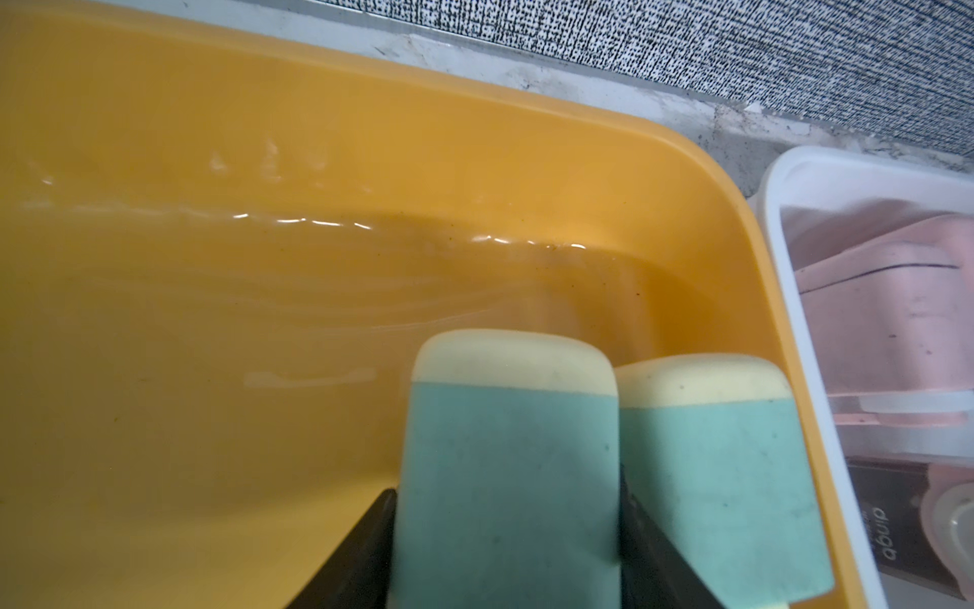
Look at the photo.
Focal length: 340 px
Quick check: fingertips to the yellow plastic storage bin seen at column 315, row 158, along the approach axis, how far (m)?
Close to 0.078 m.
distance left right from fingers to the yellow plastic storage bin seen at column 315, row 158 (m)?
Around 0.070 m left.
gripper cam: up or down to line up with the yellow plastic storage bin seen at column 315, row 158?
Camera frame says up.
